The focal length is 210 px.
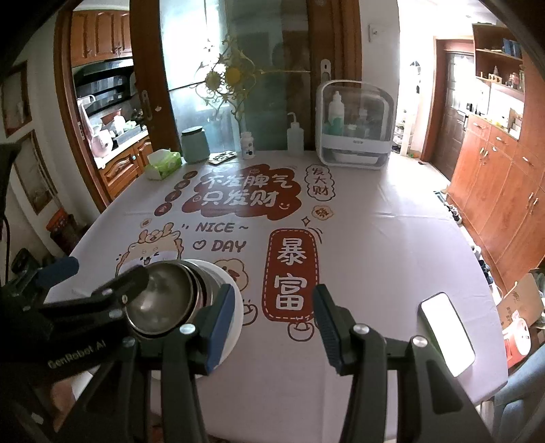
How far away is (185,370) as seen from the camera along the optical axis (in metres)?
0.057

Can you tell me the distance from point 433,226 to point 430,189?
22.2 centimetres

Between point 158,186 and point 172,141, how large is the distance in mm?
320

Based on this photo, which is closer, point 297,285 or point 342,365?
point 342,365

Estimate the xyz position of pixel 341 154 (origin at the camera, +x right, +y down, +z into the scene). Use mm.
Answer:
(224, -262, 620)

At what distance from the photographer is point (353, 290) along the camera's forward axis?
328mm

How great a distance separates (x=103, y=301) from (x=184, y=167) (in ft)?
2.582

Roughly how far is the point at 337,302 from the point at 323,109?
21.64 inches

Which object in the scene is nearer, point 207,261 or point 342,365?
point 342,365

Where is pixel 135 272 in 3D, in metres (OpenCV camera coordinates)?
(-0.094, 0.026, 0.118)

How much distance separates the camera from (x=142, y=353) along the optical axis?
0.064m

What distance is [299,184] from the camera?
583 mm

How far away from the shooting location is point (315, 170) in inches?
25.46

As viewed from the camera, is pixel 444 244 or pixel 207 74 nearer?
pixel 444 244

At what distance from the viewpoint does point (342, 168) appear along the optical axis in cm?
65.6

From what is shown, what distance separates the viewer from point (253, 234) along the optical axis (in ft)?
1.449

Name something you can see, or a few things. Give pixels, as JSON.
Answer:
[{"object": "plate", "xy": [238, 309]}, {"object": "phone", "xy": [446, 332]}]

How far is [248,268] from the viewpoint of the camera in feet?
1.240
